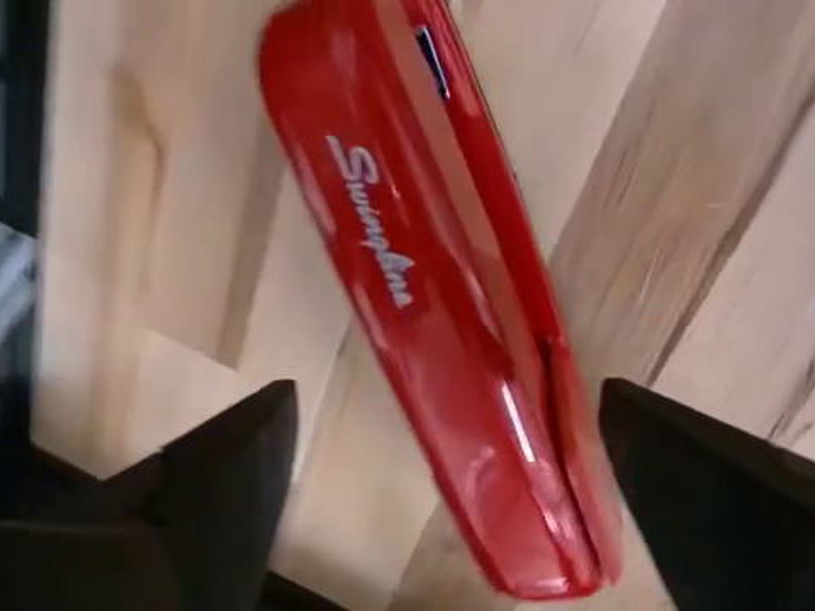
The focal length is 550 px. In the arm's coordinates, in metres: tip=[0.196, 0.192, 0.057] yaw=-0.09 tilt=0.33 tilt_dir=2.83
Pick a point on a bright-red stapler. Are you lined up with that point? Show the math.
Bright-red stapler: pixel (430, 291)
Going straight down, the gripper lands at: (466, 391)
Gap right in the image: about -0.007 m
Gap up in the image: about 0.021 m
Image right, in the arm's axes = (cos(yaw), sin(yaw)) = (cos(-0.09), sin(-0.09)) = (0.996, -0.090)
Image up, in the arm's axes = (-sin(yaw), cos(yaw)) = (0.090, 0.996)
Move = gap right * image right + gap up * image up = -0.007 * (0.996, -0.090) + 0.021 * (0.090, 0.996) = (-0.005, 0.022) m
Target = tip + move = (0.196, 0.192) + (-0.005, 0.022) = (0.191, 0.214) m
Distance to move = sqrt((-0.005)^2 + 0.022^2) = 0.023 m
Lined up (within 0.02 m)? 0.023 >= 0.02, so no
